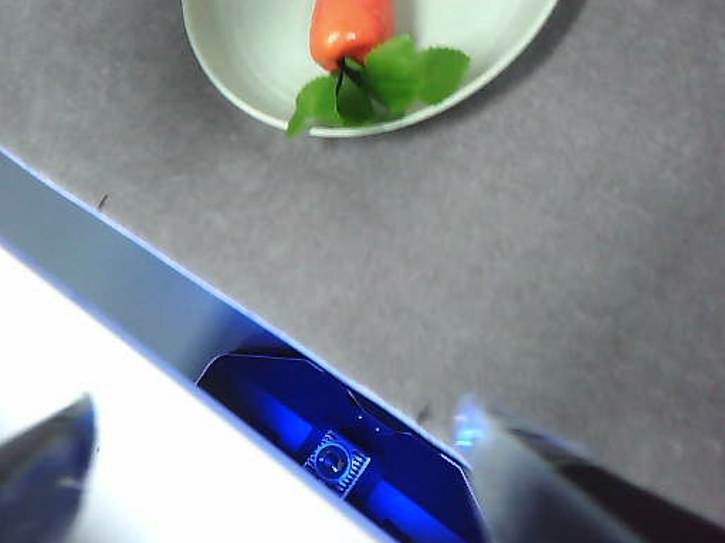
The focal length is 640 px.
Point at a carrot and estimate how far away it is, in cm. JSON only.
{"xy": [353, 4], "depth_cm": 31.0}
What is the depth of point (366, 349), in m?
0.315
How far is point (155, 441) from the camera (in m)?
0.342
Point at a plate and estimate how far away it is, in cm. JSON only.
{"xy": [477, 2], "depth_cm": 32.4}
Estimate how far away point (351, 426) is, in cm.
94.6
